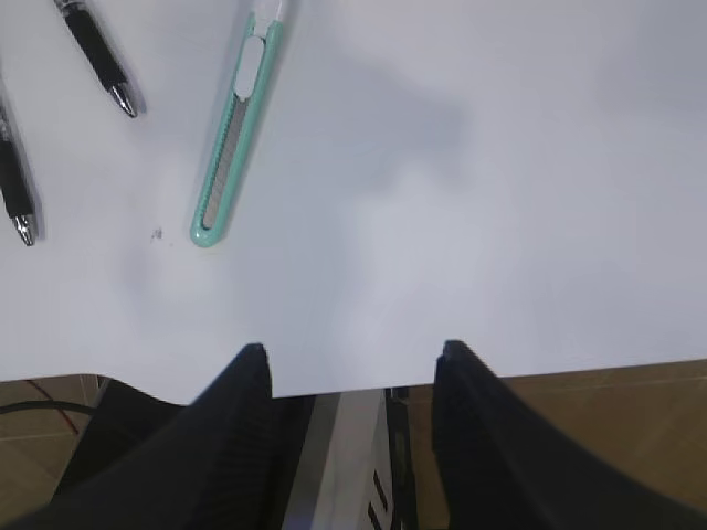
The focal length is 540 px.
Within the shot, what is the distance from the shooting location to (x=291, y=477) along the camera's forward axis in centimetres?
68.4

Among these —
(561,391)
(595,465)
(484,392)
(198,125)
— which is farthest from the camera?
(561,391)

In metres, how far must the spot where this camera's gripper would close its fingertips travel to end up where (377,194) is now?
0.165

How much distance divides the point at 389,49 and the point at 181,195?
130 millimetres

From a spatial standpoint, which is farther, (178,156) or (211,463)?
(178,156)

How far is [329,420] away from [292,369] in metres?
0.520

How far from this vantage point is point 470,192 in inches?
10.78

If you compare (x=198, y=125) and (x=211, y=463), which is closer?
(x=211, y=463)

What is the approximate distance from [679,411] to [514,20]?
3.837 feet

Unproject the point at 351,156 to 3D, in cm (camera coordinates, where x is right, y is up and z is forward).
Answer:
(-0.2, 4.5, 27.5)

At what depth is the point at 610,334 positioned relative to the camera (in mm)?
282

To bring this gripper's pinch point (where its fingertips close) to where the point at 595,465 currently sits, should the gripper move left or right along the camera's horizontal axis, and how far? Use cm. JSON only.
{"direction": "right", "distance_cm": 3.3}

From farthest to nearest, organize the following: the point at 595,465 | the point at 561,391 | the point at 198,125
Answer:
1. the point at 561,391
2. the point at 198,125
3. the point at 595,465

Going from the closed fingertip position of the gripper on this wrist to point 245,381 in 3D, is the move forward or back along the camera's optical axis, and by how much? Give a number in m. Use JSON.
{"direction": "back", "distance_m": 0.024}

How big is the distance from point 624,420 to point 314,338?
110.0 centimetres

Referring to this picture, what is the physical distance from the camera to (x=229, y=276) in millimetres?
291

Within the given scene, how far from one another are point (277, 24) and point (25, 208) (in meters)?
0.161

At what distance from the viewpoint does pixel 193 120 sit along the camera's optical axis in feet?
0.910

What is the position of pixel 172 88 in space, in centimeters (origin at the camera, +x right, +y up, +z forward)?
(-9.2, 7.8, 27.5)

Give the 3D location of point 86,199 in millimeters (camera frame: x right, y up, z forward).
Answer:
(-142, 24, 289)

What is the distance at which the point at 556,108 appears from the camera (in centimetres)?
26.3

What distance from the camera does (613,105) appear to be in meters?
0.261

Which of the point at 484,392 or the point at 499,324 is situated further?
the point at 499,324

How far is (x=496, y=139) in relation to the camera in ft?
0.879

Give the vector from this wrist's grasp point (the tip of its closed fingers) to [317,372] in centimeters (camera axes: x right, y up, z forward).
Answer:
(-2.0, -4.5, 17.6)

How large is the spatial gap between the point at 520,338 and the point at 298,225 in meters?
0.131

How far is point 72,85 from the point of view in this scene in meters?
0.278
